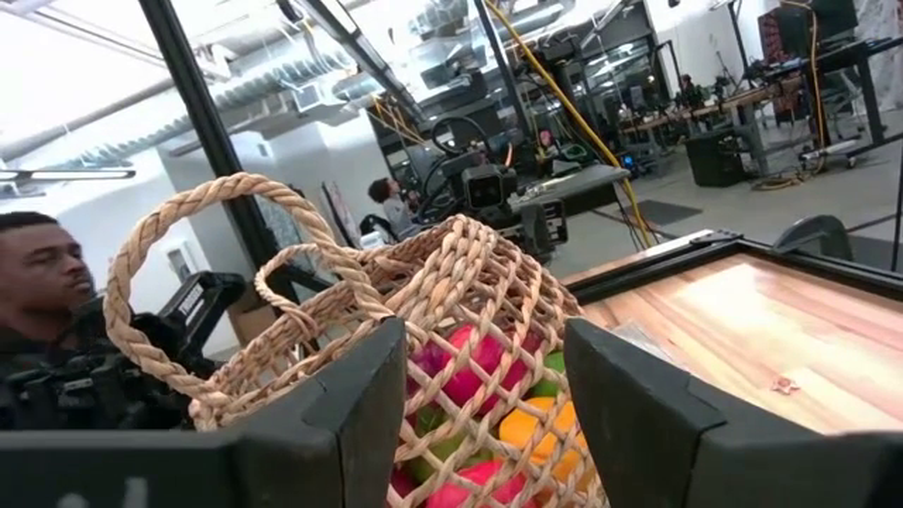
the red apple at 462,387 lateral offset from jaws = left by 3 mm
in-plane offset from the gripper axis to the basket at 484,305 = right by 11 mm, down by 69 mm
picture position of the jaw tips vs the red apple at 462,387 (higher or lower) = higher
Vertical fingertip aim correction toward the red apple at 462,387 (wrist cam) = down
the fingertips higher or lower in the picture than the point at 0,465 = higher
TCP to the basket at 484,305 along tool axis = 154 mm
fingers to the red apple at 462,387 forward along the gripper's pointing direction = 117 mm
